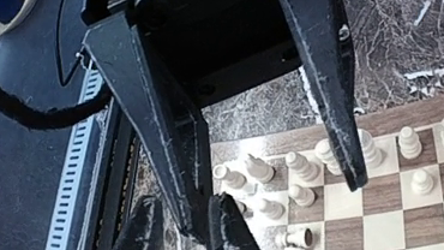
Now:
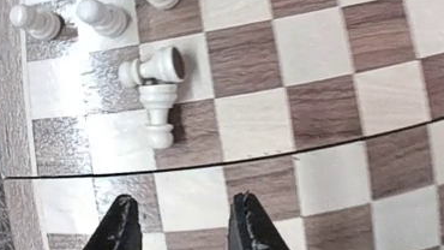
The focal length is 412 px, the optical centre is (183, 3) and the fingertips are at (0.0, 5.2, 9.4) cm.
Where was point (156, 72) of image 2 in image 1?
[295, 241]
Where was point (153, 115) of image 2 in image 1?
out of view
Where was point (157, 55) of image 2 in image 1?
[297, 232]
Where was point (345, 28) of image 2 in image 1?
[404, 222]
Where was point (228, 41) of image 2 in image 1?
[336, 227]
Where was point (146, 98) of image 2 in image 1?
out of view
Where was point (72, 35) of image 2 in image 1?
[250, 215]
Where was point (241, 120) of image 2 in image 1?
out of view
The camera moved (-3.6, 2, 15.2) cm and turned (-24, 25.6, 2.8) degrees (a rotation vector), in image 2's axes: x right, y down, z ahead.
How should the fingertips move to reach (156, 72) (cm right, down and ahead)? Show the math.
In image 1: (295, 241)
Lens distortion: too large to triangulate
Depth ≈ 16.9 cm
Right of the camera = (x − centre x) × depth / focal length = (156 − 183) × 16.9 / 412 = -1.1 cm
Down from the camera = (y − centre y) × depth / focal length = (72 − 3) × 16.9 / 412 = 2.8 cm
Offset = (right, down, depth) − fingertips = (-1.1, 2.8, 16.9) − (0.0, 5.2, 9.4) = (-1.1, -2.4, 7.5) cm
Between the fingers? no
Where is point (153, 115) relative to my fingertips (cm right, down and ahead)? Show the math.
In image 1: out of view, so can't triangulate
Depth ≈ 17.0 cm
Right of the camera ≈ -1.3 cm
Down from the camera ≈ 4.8 cm
Offset = (right, down, depth) − fingertips = (-1.3, 4.8, 17.0) − (0.0, 5.2, 9.4) = (-1.3, -0.4, 7.6) cm
Between the fingers? no
